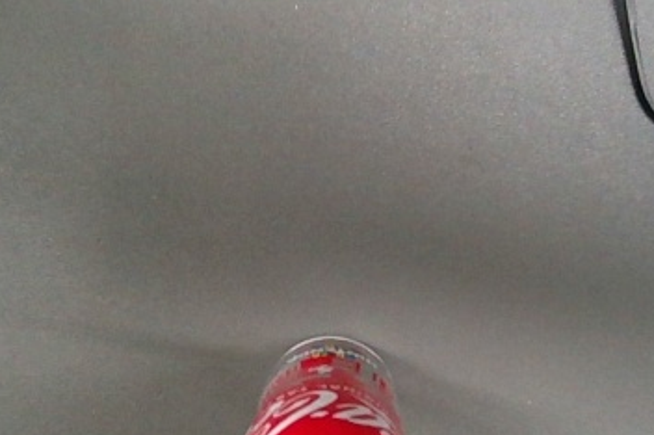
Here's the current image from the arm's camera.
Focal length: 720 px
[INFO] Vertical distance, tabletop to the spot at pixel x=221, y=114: 0 mm
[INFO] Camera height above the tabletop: 281 mm
